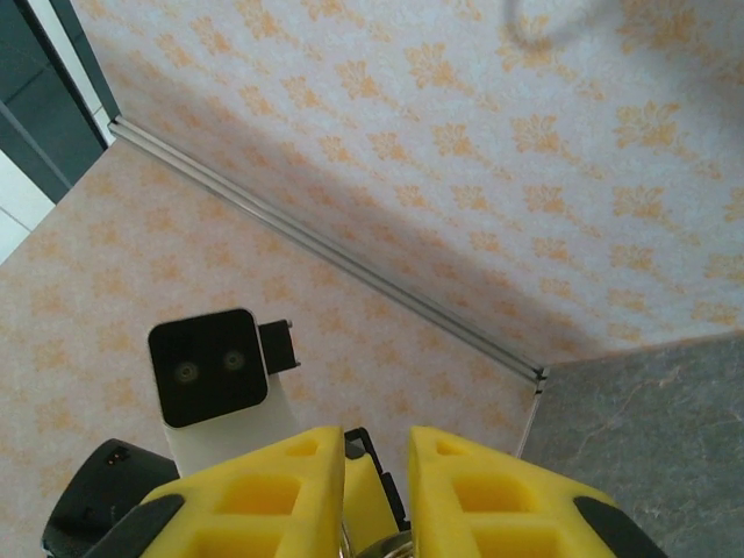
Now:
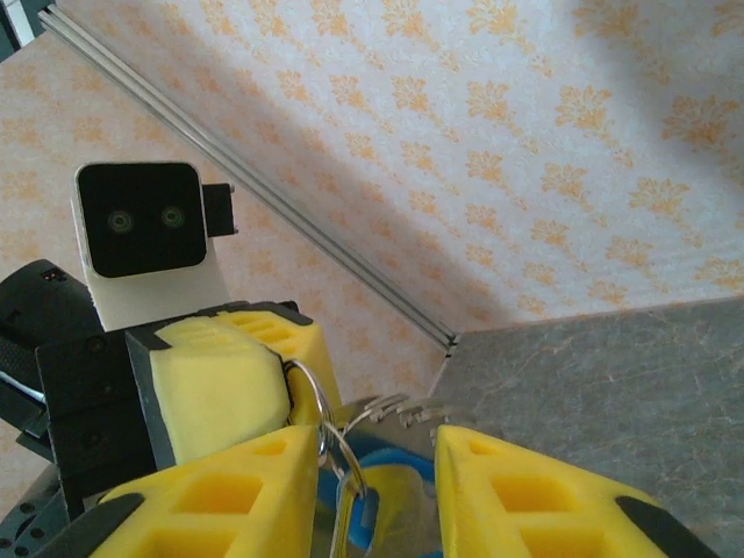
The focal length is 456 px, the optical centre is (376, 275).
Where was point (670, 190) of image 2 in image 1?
out of view
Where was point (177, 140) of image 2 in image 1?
[237, 214]
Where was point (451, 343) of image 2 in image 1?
[540, 377]
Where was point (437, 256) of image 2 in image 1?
[509, 292]
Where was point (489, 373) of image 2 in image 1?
[588, 412]
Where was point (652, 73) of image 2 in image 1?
[727, 76]
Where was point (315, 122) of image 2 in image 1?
[362, 180]
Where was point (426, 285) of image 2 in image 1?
[502, 321]
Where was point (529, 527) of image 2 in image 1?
on the gripper
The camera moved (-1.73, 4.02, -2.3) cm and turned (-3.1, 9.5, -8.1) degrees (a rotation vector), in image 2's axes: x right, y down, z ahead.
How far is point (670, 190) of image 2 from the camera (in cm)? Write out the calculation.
Match in image 1: out of view, so can't triangulate
Estimated depth ≈ 44.5 cm
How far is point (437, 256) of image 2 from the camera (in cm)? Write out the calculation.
Match in image 1: (509, 292)
Lens distortion: small
Without the rotation = (509, 292) rotated by (3.1, -9.5, 8.1) degrees = (428, 280)
Disparity in y = 280 − 256 = 24 px
Pixels from centre = 280 − 275 = 5 px
Depth = (focal length × move down − pixels from centre × move ahead) / disparity = (456 × 4.02 − 5 × (-2.3)) / 24 = (1833.12 − (-11.5)) / 24 = 1844.62 / 24 = 76.9 cm
